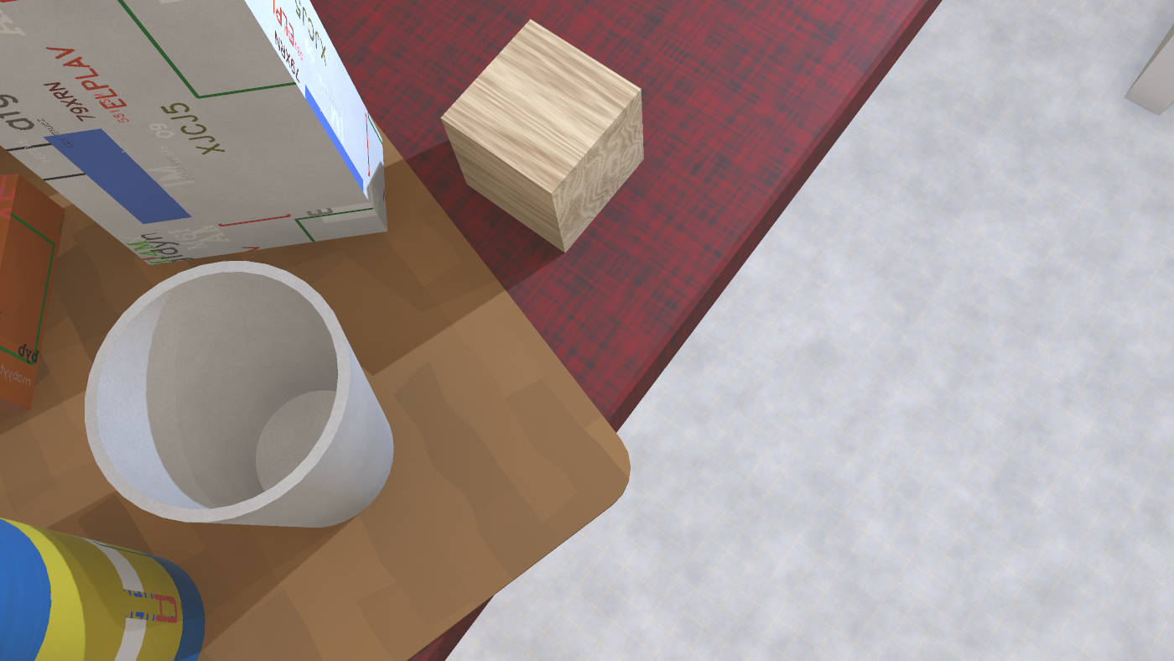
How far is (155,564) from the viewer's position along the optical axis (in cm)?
28.8

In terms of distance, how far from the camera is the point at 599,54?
35.7 cm

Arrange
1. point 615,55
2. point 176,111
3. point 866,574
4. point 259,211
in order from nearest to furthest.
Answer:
point 176,111 → point 259,211 → point 615,55 → point 866,574

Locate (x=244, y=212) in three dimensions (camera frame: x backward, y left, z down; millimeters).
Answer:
(-314, 108, -37)

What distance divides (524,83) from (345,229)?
0.080 m

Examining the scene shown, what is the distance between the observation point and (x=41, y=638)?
0.221 metres

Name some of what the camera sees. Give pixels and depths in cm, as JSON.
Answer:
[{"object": "block", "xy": [548, 134], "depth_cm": 29.8}]

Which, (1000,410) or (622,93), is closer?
(622,93)

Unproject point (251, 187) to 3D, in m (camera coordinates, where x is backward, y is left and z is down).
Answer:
(-0.300, 0.101, -0.043)

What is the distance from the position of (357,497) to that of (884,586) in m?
0.973

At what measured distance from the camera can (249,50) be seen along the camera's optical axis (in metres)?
0.239

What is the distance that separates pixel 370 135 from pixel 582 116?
78 millimetres

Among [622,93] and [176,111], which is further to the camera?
[622,93]

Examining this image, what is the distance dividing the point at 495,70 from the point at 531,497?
13.2 cm

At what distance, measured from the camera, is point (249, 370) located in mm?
293

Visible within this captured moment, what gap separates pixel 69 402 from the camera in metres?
0.327

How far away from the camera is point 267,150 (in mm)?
281

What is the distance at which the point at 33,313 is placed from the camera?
0.329 m
